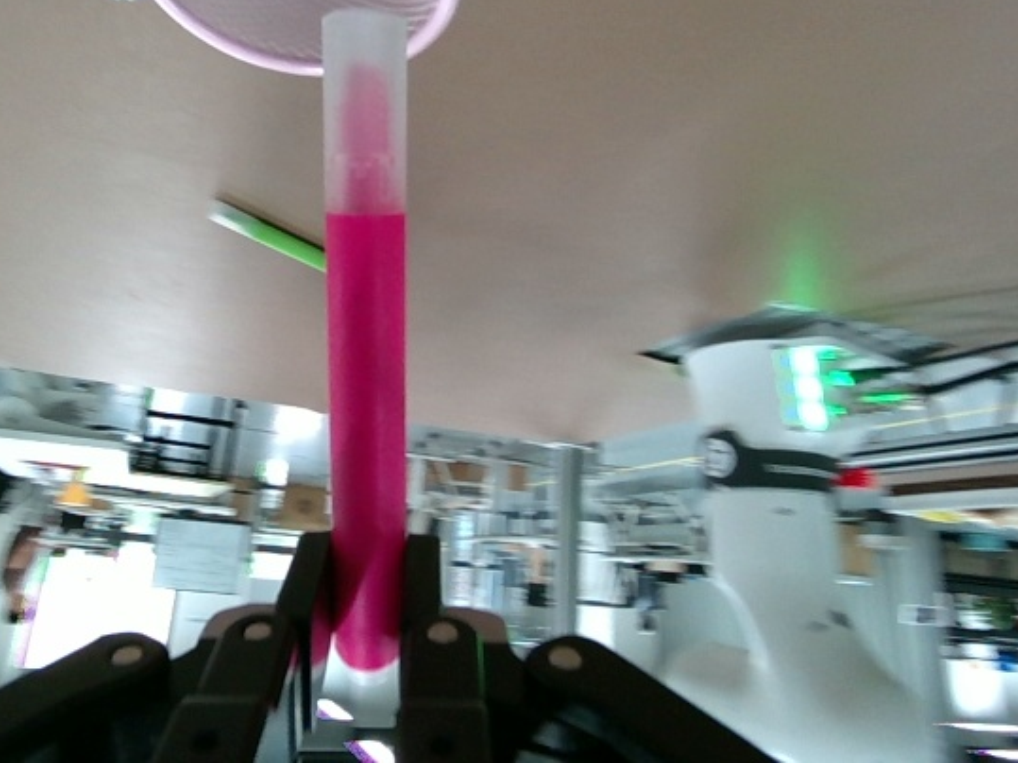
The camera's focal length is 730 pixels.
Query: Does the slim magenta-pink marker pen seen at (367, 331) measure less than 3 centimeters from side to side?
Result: yep
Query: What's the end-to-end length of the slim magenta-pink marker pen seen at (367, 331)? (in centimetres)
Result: Around 12.3 centimeters long.
